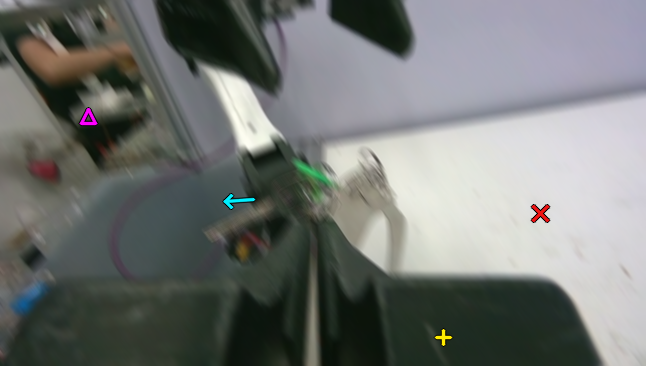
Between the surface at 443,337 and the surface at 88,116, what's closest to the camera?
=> The surface at 443,337
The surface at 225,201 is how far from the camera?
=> Roughly 618 mm
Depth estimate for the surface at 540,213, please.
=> Roughly 453 mm
